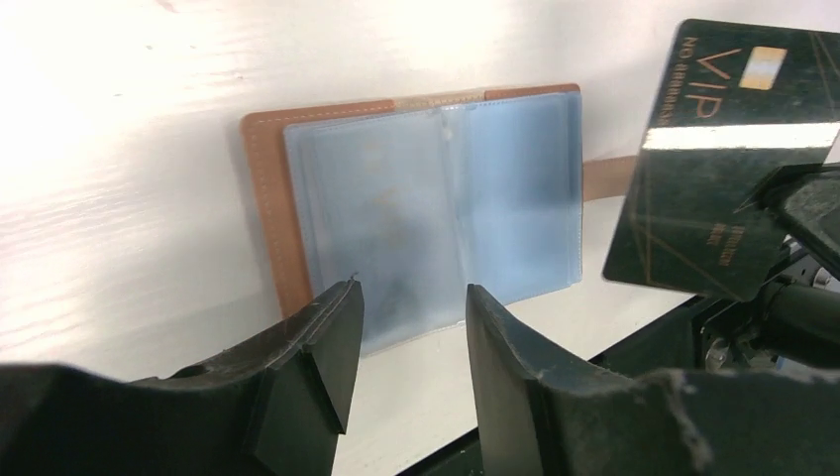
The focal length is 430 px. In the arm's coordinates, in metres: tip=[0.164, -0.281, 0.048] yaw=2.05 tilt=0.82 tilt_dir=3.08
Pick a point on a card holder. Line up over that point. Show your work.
Card holder: pixel (426, 208)
Where the gripper would land: (377, 268)
Offset right in the picture ≈ 0.022 m
Offset up in the picture ≈ 0.023 m
Picture right, in the arm's axes = (cos(yaw), sin(yaw)) = (cos(2.05), sin(2.05)) = (-0.461, 0.887)
Picture up, in the arm's axes = (-sin(yaw), cos(yaw)) = (-0.887, -0.461)
Move = offset right × picture right + offset up × picture up = 0.022 × (-0.461, 0.887) + 0.023 × (-0.887, -0.461) = (-0.031, 0.009) m
Target = tip + move = (0.164, -0.281) + (-0.031, 0.009) = (0.133, -0.272) m
Length of the move = √((-0.031)² + 0.009²) = 0.032 m
Lined up before the move (within 0.02 m)? 0.032 ≥ 0.02, so no
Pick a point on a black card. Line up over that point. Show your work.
Black card: pixel (712, 149)
Where the gripper would land: (377, 268)
Offset right in the picture ≈ 0.080 m
Offset up in the picture ≈ 0.048 m
Picture right, in the arm's axes = (cos(yaw), sin(yaw)) = (cos(2.05), sin(2.05)) = (-0.461, 0.887)
Picture up, in the arm's axes = (-sin(yaw), cos(yaw)) = (-0.887, -0.461)
Move = offset right × picture right + offset up × picture up = 0.080 × (-0.461, 0.887) + 0.048 × (-0.887, -0.461) = (-0.079, 0.049) m
Target = tip + move = (0.164, -0.281) + (-0.079, 0.049) = (0.085, -0.232) m
Length of the move = √((-0.079)² + 0.049²) = 0.093 m
Lined up before the move (within 0.02 m)? 0.093 ≥ 0.02, so no
